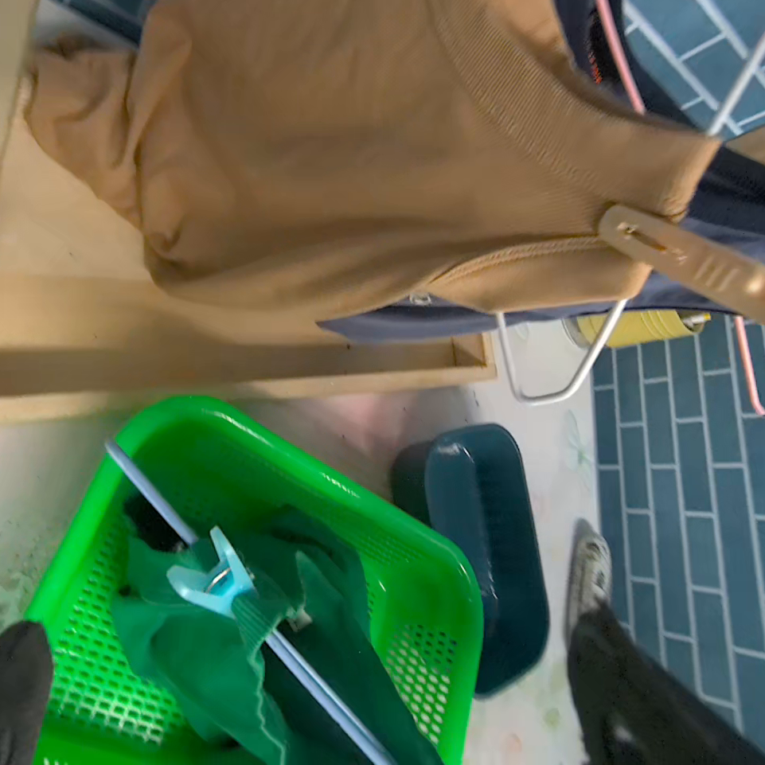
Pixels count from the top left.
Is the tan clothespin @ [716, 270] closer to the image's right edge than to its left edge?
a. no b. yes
b. yes
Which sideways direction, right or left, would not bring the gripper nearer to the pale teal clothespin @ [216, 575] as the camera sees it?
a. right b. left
a. right
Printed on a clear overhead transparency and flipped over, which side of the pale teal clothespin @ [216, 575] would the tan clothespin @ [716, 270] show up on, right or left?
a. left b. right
a. left
